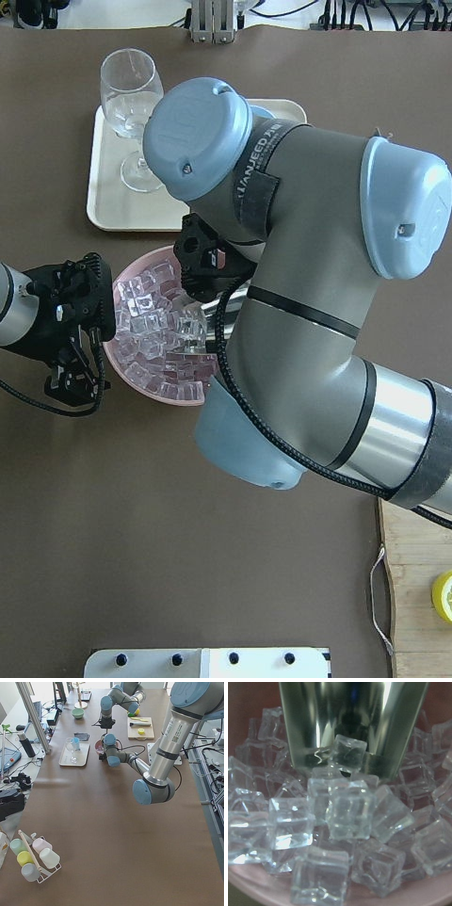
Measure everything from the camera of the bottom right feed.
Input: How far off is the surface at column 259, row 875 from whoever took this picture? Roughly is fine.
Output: 11 centimeters
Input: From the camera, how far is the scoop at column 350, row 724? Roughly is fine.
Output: 13 centimeters
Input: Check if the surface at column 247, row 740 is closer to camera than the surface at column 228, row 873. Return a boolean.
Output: false
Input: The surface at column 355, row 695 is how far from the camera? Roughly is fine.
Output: 12 centimeters
